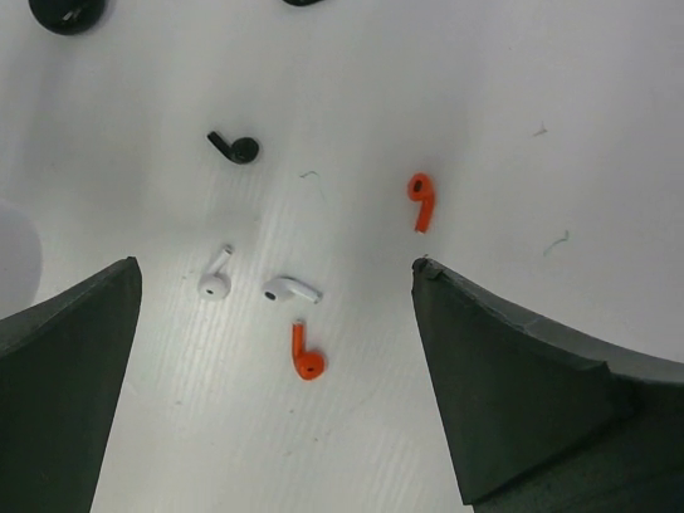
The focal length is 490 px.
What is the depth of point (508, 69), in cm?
25.8
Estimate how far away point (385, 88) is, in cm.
27.2
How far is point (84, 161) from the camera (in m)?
0.311
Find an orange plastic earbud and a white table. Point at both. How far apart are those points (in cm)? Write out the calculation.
Orange plastic earbud: pixel (307, 356), depth ≈ 27.5 cm
White table: pixel (533, 35), depth ≈ 25.6 cm
Difference across the image ≈ 21.0 cm
Depth difference = 27.5 − 25.6 = 1.9 cm
Distance = √(difference across the image² + depth difference²) = √(21.0² + 1.9²) = 21.1 cm
